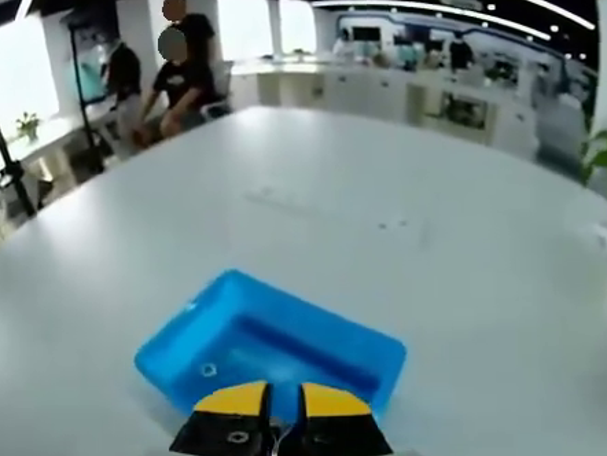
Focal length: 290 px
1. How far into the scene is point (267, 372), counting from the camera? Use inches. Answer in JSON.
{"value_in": 8.9}
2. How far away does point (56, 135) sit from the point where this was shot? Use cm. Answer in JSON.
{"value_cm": 142.0}
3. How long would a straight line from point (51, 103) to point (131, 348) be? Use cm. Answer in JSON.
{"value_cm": 364.2}
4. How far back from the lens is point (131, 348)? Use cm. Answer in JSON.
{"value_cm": 23.7}
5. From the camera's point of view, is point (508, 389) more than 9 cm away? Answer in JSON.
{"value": true}
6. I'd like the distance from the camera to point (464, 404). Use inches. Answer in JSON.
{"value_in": 7.5}
